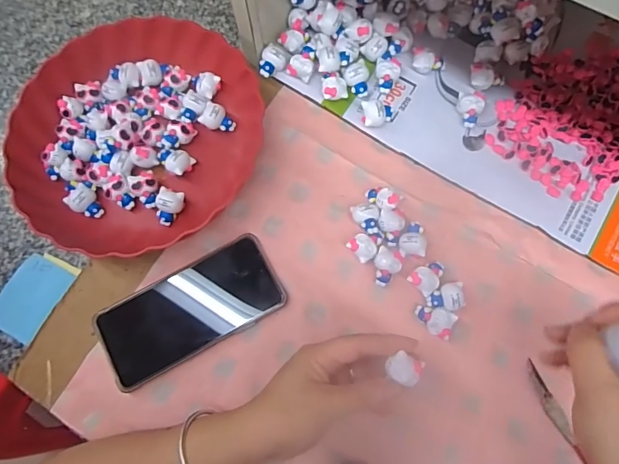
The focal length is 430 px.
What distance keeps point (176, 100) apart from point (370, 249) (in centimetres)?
24.7

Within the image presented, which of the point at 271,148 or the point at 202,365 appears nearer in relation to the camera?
the point at 202,365

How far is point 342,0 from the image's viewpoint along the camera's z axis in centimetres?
43.1

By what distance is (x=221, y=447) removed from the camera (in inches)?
11.84

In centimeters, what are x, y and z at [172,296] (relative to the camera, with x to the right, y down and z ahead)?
(-12.4, 5.8, 38.8)

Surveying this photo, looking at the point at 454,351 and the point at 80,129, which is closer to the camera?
the point at 454,351

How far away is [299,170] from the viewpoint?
43.4 centimetres

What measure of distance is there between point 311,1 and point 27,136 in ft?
1.011

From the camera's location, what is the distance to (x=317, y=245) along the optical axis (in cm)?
41.3

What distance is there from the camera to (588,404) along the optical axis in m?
0.258

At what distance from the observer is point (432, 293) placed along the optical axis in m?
0.384

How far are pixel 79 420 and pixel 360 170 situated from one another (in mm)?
341

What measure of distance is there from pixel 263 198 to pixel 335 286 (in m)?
0.114

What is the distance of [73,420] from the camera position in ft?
1.203

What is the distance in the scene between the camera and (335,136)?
443 millimetres

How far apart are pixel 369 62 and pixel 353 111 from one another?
0.181 ft

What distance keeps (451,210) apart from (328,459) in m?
0.258

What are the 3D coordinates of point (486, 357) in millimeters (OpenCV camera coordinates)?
(161, 113, 385)

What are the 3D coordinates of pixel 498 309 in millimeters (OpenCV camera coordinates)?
(173, 71, 390)

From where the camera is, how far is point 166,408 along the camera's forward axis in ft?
1.231

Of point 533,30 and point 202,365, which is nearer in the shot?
point 202,365
